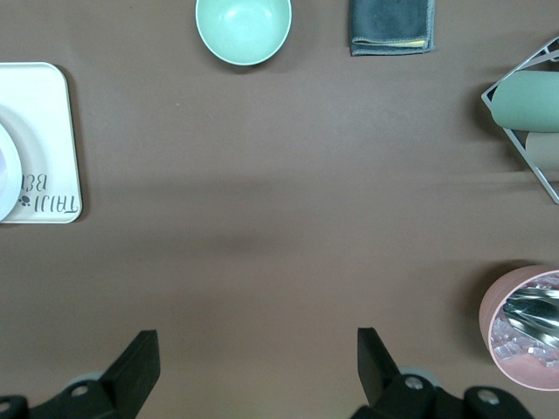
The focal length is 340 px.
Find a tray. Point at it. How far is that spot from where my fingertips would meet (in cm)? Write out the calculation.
Where the fingertips would meet: pixel (259, 333), depth ≈ 16.4 cm
Tray: pixel (36, 117), depth ≈ 56.1 cm
Ahead = object depth − fingertip depth = 56.1 − 16.4 = 39.7 cm
Right of the fingertips ≈ -40.1 cm
Down from the fingertips ≈ -21.7 cm
Distance = √(ahead² + right² + down²) = √(39.7² + (-40.1)² + (-21.7)²) = 60.5 cm
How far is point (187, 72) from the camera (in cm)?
53.9
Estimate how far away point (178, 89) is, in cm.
54.5
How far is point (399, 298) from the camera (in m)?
0.594
